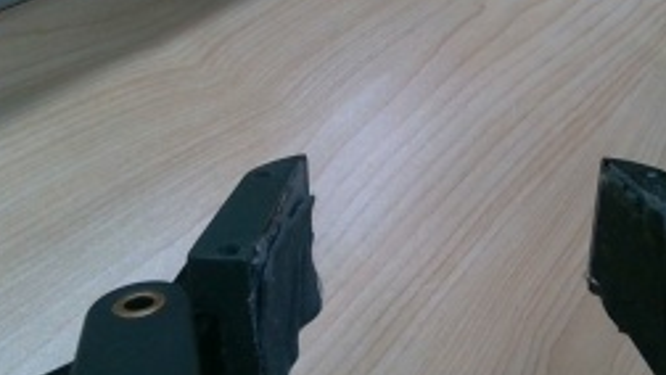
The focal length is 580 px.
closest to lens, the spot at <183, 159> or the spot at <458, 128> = the spot at <183, 159>
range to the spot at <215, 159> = 206 mm
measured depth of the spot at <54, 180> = 190 mm
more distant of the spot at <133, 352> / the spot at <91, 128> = the spot at <91, 128>
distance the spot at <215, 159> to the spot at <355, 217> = 53 mm
